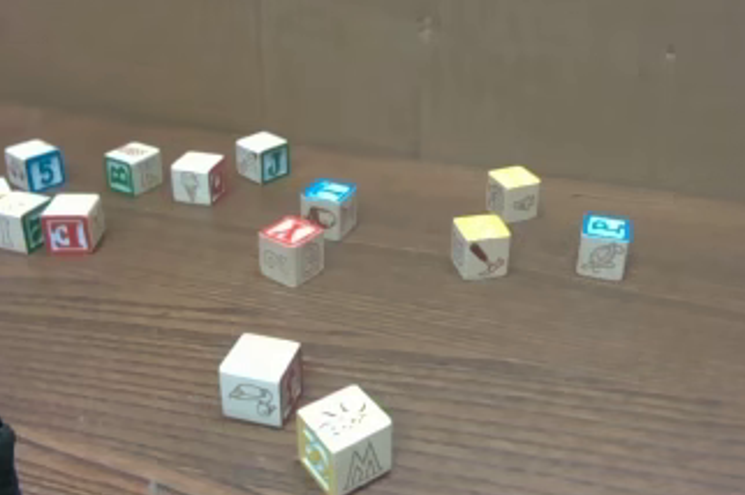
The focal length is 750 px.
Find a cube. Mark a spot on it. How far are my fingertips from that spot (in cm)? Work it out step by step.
Where the fingertips would meet: pixel (408, 455), depth: about 9.5 cm
Cube: pixel (348, 456), depth: about 31.1 cm
Forward = object depth - fingertip depth = 31.1 - 9.5 = 21.6 cm
Right of the fingertips: about -2.5 cm
Down from the fingertips: about 8.0 cm
Total distance = sqrt(forward^2 + right^2 + down^2) = sqrt(21.6^2 + (-2.5)^2 + 8.0^2) = 23.2 cm
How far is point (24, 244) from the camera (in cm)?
49.0
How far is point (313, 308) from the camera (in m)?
0.445
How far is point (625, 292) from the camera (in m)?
0.469
